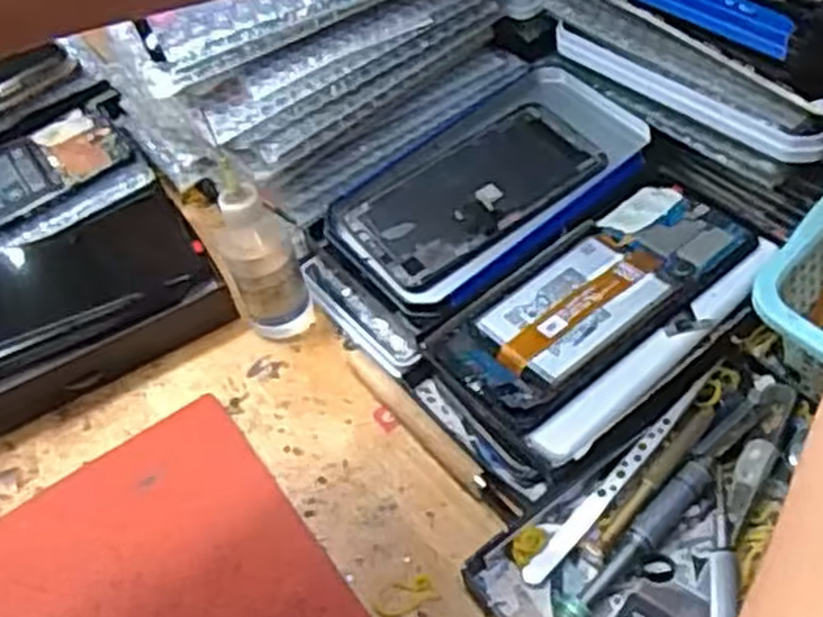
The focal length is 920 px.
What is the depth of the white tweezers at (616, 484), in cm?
41.0
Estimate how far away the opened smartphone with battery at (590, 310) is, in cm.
45.8
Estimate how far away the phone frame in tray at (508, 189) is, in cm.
51.2
